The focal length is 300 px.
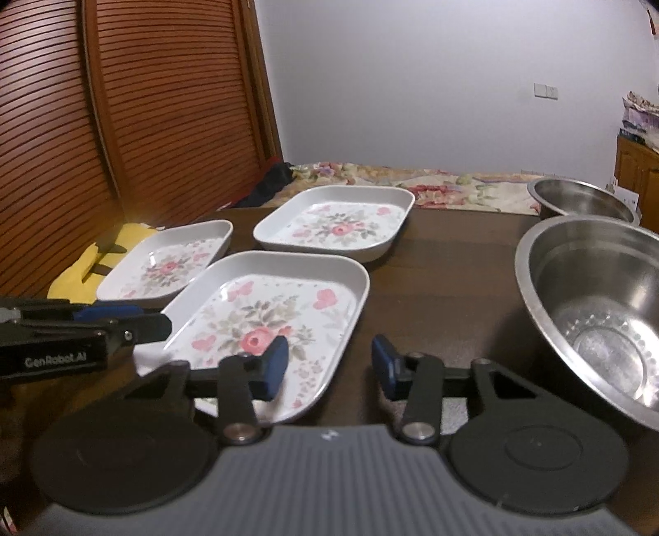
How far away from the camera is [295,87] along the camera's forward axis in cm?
193.8

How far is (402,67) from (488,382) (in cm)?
207.5

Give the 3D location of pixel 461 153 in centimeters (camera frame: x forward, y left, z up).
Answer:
(179.1, -87.0, 77.7)

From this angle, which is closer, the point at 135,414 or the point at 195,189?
the point at 135,414

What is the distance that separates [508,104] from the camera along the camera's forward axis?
1.476 meters

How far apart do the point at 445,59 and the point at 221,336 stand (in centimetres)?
202.8

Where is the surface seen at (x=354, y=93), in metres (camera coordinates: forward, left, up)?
(1.823, -0.160, 1.204)

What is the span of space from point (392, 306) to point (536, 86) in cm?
204.3

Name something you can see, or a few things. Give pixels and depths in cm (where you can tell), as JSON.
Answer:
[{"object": "small bowl", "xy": [581, 198], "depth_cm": 24.7}, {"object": "big bowl", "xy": [597, 305]}]

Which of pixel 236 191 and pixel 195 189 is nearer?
pixel 195 189

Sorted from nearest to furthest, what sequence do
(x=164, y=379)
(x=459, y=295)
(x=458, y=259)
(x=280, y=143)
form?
1. (x=164, y=379)
2. (x=459, y=295)
3. (x=458, y=259)
4. (x=280, y=143)

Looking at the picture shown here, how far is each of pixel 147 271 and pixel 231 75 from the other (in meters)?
1.059

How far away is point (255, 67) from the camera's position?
1.065 meters

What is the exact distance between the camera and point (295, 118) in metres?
2.084

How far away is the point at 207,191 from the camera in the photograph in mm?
1021

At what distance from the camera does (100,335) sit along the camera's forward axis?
11.8cm

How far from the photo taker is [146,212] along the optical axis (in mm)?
784

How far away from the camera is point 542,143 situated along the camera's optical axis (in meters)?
1.507
